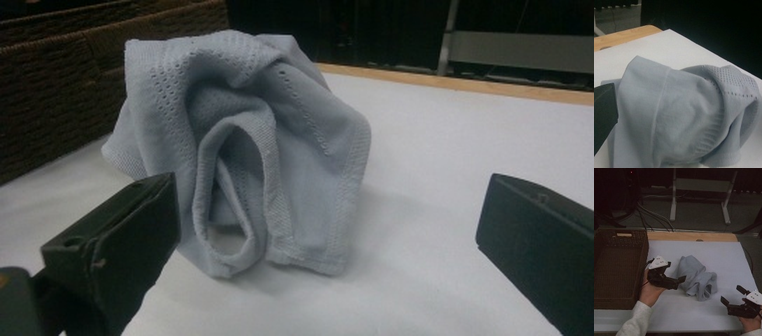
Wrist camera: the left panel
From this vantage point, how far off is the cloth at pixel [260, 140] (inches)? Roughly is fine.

6 in.

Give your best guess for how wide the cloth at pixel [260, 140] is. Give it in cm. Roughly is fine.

16 cm.

